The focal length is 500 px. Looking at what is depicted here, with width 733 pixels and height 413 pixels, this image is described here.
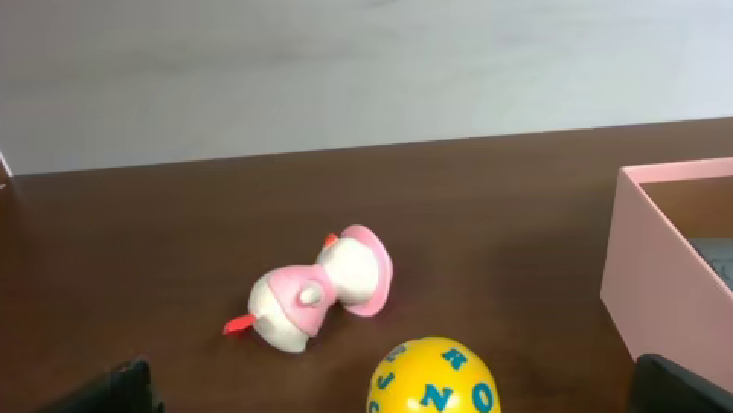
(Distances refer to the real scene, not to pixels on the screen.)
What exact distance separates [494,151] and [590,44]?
0.526 ft

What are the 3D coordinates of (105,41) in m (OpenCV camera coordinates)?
(-0.311, -0.197, 0.611)

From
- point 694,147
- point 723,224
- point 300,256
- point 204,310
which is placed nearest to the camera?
point 723,224

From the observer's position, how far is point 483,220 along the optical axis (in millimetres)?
446

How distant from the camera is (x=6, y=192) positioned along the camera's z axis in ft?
2.259

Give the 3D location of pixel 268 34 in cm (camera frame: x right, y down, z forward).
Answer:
(-11.2, -19.9, 58.1)

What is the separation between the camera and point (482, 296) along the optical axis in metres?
0.359

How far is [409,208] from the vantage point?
486 mm

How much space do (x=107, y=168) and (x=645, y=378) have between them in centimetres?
74.4

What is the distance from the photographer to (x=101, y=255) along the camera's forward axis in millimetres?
501

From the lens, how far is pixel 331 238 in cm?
36.8

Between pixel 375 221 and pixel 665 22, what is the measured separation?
390 mm

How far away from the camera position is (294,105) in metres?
0.622

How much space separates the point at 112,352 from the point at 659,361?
383 mm

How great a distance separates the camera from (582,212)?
430 mm

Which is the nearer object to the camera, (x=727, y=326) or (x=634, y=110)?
(x=727, y=326)

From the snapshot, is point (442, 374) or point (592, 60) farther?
point (592, 60)

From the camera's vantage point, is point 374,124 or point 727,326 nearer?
point 727,326

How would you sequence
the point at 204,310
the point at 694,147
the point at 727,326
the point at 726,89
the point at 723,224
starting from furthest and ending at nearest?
the point at 726,89, the point at 694,147, the point at 204,310, the point at 723,224, the point at 727,326

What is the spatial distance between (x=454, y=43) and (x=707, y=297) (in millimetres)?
423

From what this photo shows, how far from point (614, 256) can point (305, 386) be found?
0.214 metres

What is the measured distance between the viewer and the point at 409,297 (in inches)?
14.60

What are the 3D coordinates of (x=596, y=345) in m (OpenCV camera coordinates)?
(0.145, 0.088, 0.302)
